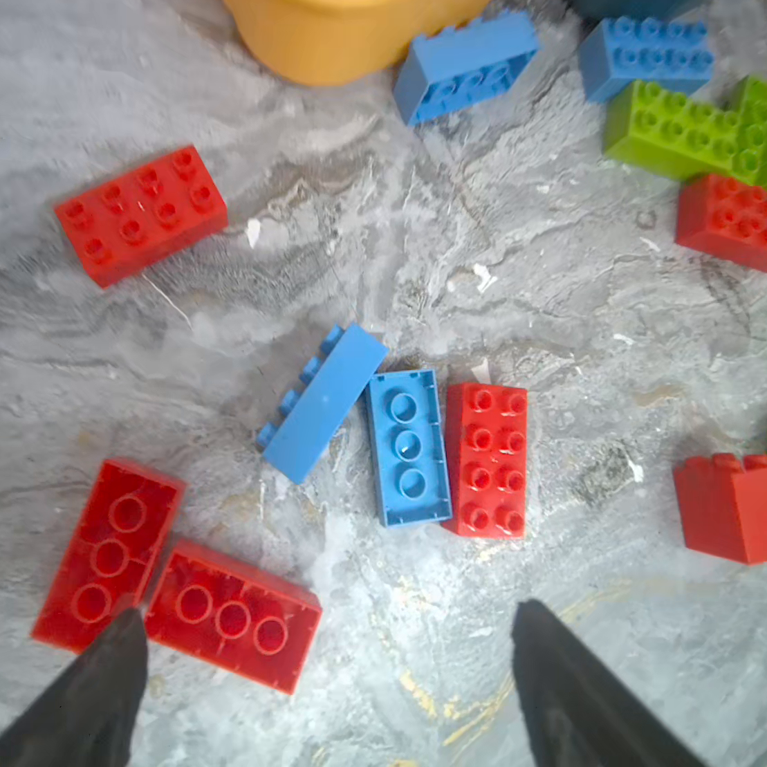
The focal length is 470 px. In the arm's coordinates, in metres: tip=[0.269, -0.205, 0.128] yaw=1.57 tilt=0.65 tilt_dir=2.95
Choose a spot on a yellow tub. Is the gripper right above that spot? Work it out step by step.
Yellow tub: at (322, 33)
Where the gripper would land: (287, 532)
Error right in the image ≈ 0.009 m
Error up in the image ≈ 0.196 m
Image right, in the arm's axes = (cos(yaw), sin(yaw)) = (cos(1.57), sin(1.57)) = (0.001, 1.000)
Image up, in the arm's axes = (-sin(yaw), cos(yaw)) = (-1.000, 0.001)
Move = error right × image right + error up × image up = 0.009 × (0.001, 1.000) + 0.196 × (-1.000, 0.001) = (-0.196, 0.009) m
New position = tip + move = (0.269, -0.205) + (-0.196, 0.009) = (0.073, -0.196) m
Distance to move = √((-0.196)² + 0.009²) = 0.196 m
Lined up (within 0.02 m)? 0.196 ≥ 0.02, so no
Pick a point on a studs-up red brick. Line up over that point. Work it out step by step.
Studs-up red brick: at (151, 211)
Where the gripper would land: (287, 532)
Error right in the image ≈ -0.061 m
Error up in the image ≈ 0.128 m
Image right, in the arm's axes = (cos(yaw), sin(yaw)) = (cos(1.57), sin(1.57)) = (0.001, 1.000)
Image up, in the arm's axes = (-sin(yaw), cos(yaw)) = (-1.000, 0.001)
Move = error right × image right + error up × image up = -0.061 × (0.001, 1.000) + 0.128 × (-1.000, 0.001) = (-0.128, -0.061) m
New position = tip + move = (0.269, -0.205) + (-0.128, -0.061) = (0.141, -0.266) m
Distance to move = √((-0.128)² + (-0.061)²) = 0.142 m
Lined up to begin with (within 0.02 m)? 0.142 ≥ 0.02, so no
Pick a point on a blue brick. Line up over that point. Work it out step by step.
Blue brick: at (294, 442)
Where the gripper would land: (287, 532)
Error right in the image ≈ 0.000 m
Error up in the image ≈ 0.037 m
Image right, in the arm's axes = (cos(yaw), sin(yaw)) = (cos(1.57), sin(1.57)) = (0.001, 1.000)
Image up, in the arm's axes = (-sin(yaw), cos(yaw)) = (-1.000, 0.001)
Move = error right × image right + error up × image up = 0.000 × (0.001, 1.000) + 0.037 × (-1.000, 0.001) = (-0.037, 0.000) m
New position = tip + move = (0.269, -0.205) + (-0.037, 0.000) = (0.232, -0.205) m
Distance to move = √((-0.037)² + 0.000²) = 0.037 m
Lined up to begin with (within 0.02 m)? 0.037 ≥ 0.02, so no
